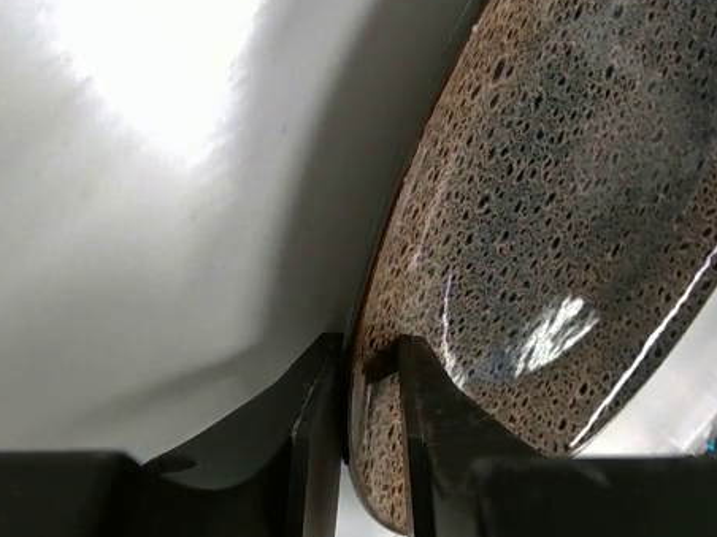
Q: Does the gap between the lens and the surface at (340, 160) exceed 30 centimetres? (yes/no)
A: No.
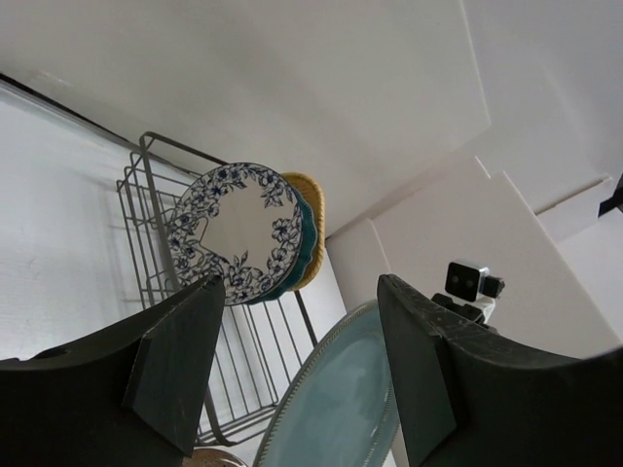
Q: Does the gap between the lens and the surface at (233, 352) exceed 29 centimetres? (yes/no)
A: Yes.
